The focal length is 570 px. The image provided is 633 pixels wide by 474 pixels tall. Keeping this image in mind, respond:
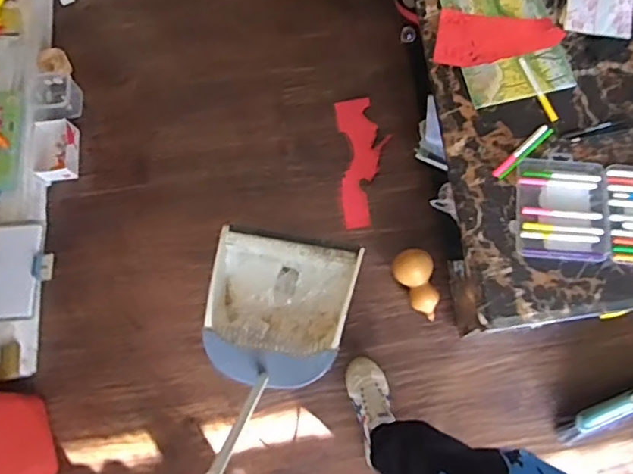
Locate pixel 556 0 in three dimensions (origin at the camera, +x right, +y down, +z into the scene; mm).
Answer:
(510, -503, 1107)

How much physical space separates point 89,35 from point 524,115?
1.32 meters

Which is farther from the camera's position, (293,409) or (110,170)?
(110,170)

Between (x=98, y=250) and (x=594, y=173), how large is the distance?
1.18 m

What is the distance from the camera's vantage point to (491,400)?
135.4 cm

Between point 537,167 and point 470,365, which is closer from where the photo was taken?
point 537,167

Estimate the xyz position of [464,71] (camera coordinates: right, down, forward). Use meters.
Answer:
(0.302, -0.338, 1.099)

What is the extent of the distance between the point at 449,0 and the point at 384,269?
2.194 feet

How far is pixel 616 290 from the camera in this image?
96.6 cm

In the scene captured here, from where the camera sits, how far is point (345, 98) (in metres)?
1.58

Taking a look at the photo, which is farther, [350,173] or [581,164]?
[350,173]

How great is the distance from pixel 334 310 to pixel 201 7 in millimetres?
1207

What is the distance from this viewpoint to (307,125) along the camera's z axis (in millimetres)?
1614

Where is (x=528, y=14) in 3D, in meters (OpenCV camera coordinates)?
(0.444, -0.467, 1.106)

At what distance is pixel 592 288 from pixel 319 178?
0.81 m

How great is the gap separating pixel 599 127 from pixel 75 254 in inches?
49.40

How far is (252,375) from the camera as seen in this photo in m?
1.00

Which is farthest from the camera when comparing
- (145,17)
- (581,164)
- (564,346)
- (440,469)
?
(145,17)

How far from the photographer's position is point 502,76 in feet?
3.54

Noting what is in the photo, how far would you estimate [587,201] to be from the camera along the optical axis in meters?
1.00

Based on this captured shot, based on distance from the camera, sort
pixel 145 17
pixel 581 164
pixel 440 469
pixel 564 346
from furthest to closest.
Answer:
pixel 145 17
pixel 564 346
pixel 581 164
pixel 440 469

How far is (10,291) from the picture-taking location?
138.9cm

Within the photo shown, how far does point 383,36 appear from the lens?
157.4 centimetres
